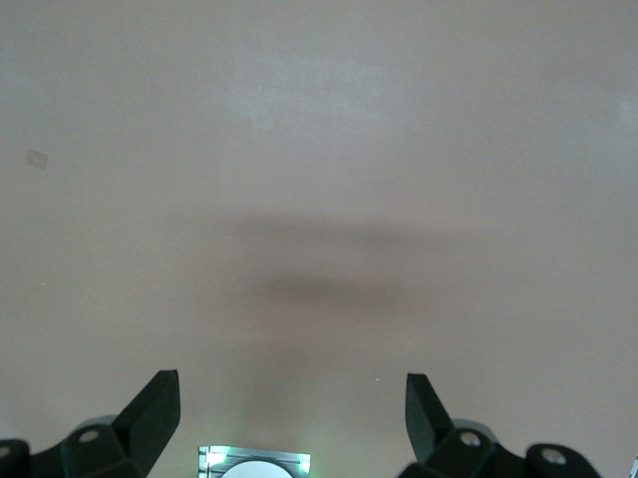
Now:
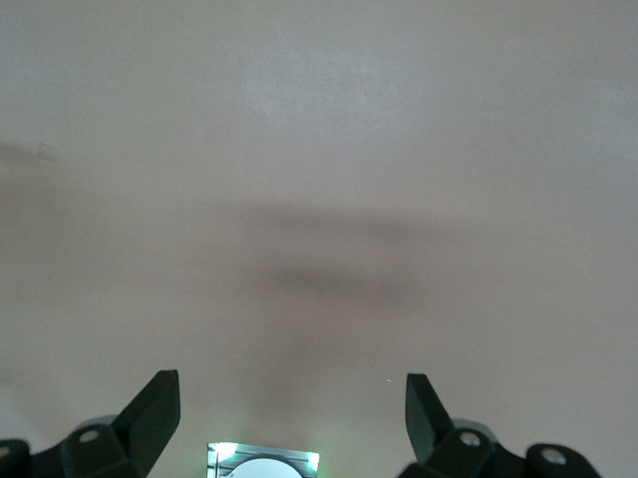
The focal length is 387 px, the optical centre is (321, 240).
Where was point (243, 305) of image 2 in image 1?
[232, 307]
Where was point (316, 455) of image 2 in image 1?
[308, 457]
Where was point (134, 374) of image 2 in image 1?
[124, 379]
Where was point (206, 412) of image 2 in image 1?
[197, 416]
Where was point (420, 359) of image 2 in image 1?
[408, 359]
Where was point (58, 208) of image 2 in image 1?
[47, 214]
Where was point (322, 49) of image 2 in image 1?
[306, 55]
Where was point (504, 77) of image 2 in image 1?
[483, 80]
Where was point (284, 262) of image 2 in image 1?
[272, 264]
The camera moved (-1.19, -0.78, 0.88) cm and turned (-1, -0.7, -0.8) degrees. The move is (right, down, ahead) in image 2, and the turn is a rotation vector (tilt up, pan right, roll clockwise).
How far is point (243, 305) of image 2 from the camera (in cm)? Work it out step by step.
In image 1: (232, 307)
Lens distortion: small
Corrected for the turn = (232, 307) rotated by (1, 0.7, 0.8) degrees = (236, 299)
Shift in x = 236 - 243 = -7 px, too small to triangulate
Depth by eye ~ 60.7 cm
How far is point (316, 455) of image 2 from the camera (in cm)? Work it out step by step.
In image 1: (308, 457)
Lens distortion: small
Corrected for the turn = (308, 457) rotated by (1, 0.7, 0.8) degrees = (310, 448)
Shift in y = 448 - 455 = -7 px, too small to triangulate
Depth by eye ~ 67.8 cm
